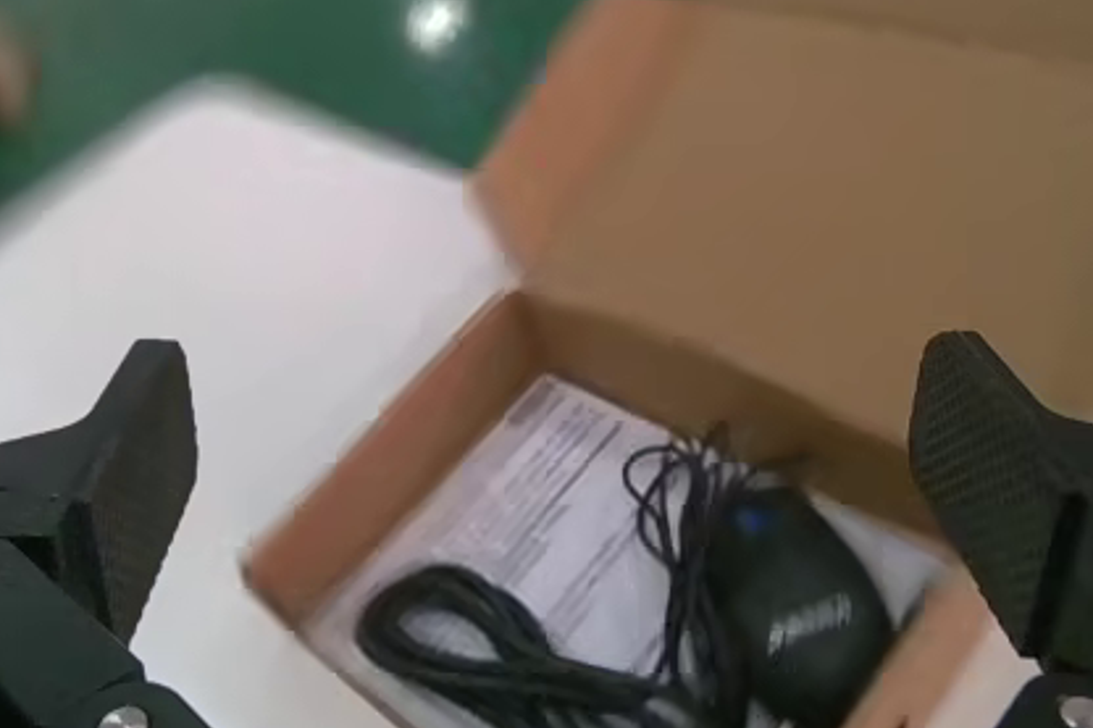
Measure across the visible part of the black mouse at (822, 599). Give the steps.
True size ≈ 5.4 cm
Endpoints: (737, 637), (871, 578)
Size in the image = sqrt((871 - 737)^2 + (637 - 578)^2) = 146 px
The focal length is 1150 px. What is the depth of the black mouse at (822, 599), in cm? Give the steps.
Depth = focal length * true size / size in the image = 1150 * 5.4 / 146 = 42.5 cm
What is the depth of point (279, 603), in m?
0.510
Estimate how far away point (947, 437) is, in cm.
13.9
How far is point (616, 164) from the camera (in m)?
0.545
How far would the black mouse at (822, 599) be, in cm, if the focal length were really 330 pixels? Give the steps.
Depth = focal length * true size / size in the image = 330 * 5.4 / 146 = 12.2 cm
